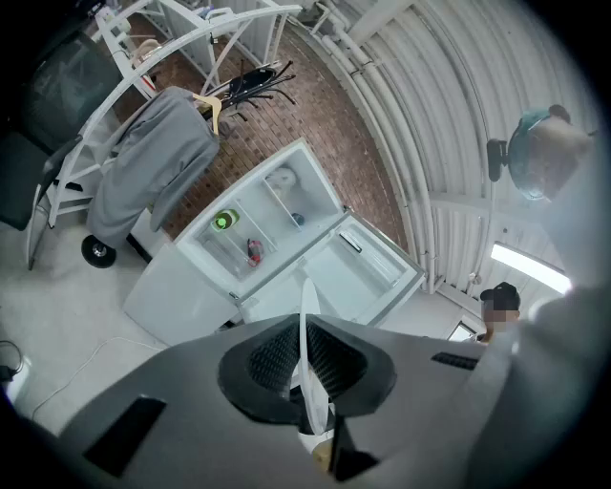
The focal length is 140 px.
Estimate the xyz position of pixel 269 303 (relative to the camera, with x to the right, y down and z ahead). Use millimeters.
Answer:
(-163, 289, 661)

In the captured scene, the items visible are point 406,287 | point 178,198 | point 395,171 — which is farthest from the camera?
point 395,171

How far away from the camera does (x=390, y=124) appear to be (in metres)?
1.029

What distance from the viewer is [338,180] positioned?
1322mm

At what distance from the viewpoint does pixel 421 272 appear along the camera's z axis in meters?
0.514

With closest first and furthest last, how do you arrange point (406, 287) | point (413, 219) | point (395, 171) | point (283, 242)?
point (406, 287) → point (283, 242) → point (395, 171) → point (413, 219)

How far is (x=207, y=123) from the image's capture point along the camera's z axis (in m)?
0.523

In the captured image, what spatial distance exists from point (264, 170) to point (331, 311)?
693 millimetres

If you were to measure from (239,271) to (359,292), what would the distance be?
698mm

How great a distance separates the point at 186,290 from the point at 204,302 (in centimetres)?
10.8

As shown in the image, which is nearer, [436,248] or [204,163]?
[204,163]

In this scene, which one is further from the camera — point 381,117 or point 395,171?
point 395,171

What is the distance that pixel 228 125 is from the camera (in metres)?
0.587

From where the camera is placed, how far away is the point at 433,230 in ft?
4.884

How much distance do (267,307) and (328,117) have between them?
161.1 centimetres

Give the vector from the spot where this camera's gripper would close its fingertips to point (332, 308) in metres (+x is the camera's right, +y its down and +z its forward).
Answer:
(0.114, 0.219, 0.455)

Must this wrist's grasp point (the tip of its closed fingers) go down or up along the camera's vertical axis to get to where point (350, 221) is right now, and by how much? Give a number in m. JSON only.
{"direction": "up", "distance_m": 0.170}

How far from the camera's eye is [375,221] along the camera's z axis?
5.354ft

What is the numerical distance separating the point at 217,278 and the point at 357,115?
1903 millimetres

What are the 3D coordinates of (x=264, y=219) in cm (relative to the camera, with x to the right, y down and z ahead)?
(-29.8, -19.1, 108.9)

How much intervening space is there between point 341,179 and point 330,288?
1134mm

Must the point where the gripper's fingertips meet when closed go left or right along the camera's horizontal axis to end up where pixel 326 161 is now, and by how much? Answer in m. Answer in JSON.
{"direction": "right", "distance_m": 0.203}

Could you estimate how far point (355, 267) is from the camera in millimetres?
609

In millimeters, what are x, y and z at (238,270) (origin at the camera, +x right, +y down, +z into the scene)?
(-405, 168, 846)

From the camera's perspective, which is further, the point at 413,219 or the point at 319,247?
the point at 413,219

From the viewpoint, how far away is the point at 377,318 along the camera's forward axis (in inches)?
19.46

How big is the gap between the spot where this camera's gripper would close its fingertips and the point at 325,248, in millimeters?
600
